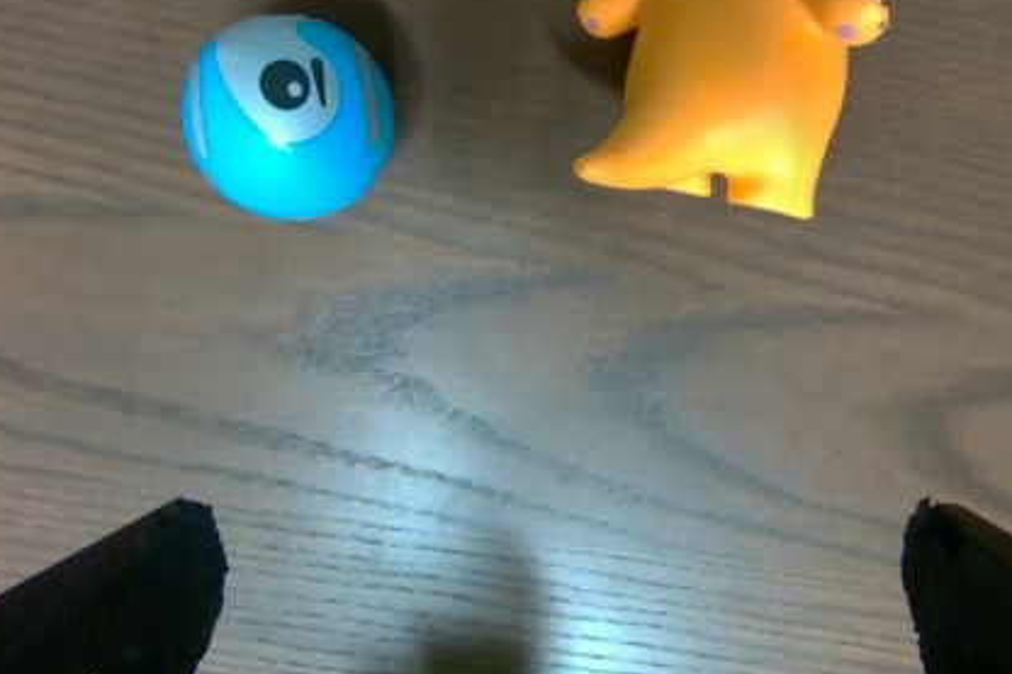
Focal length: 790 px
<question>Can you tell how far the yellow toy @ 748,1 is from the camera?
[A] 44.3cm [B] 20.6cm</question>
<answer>[B] 20.6cm</answer>
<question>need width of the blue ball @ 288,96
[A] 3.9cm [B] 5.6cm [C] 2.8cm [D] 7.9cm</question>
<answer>[B] 5.6cm</answer>
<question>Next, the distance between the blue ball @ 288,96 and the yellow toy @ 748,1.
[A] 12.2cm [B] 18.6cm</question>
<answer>[A] 12.2cm</answer>
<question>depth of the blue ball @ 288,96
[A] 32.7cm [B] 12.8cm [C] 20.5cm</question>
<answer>[C] 20.5cm</answer>
